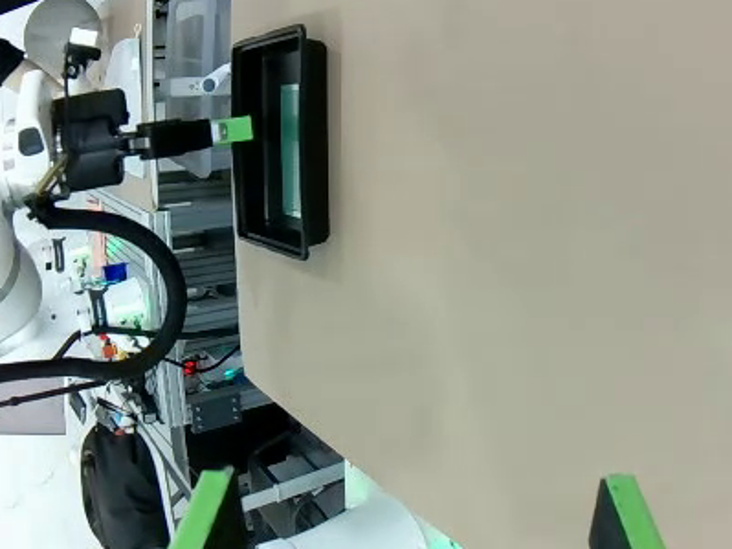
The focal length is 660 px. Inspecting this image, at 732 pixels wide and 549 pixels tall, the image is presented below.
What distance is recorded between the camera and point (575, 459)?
0.353 meters

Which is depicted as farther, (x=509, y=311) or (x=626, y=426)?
(x=509, y=311)

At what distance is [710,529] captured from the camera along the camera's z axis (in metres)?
0.279

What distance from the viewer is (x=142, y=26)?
1416mm

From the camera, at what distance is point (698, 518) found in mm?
285

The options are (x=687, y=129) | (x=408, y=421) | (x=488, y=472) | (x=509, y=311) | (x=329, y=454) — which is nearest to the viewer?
(x=687, y=129)

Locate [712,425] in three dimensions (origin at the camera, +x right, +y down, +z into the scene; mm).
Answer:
(164, 71, 275)

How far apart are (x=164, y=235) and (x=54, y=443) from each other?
5.443 ft

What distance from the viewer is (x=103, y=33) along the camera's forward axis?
1687mm

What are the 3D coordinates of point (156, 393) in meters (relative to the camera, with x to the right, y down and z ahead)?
(-0.597, 0.333, 1.781)

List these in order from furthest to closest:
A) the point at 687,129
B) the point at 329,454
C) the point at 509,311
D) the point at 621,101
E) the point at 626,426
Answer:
the point at 329,454, the point at 509,311, the point at 626,426, the point at 621,101, the point at 687,129

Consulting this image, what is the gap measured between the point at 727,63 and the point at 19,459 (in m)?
3.081

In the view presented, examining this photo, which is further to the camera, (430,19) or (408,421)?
(408,421)

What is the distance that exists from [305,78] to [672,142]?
0.305 m

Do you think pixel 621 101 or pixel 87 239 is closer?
pixel 621 101

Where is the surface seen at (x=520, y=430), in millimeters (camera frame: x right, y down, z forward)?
(95, 96, 390)

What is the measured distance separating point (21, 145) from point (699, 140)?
1.655 feet

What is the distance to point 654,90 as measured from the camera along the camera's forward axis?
0.923 feet

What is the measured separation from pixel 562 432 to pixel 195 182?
5.746ft

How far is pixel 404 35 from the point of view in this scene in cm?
43.0

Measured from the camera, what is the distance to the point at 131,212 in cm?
171.4

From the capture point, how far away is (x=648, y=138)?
28.8 centimetres

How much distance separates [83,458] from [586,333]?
1.811 meters
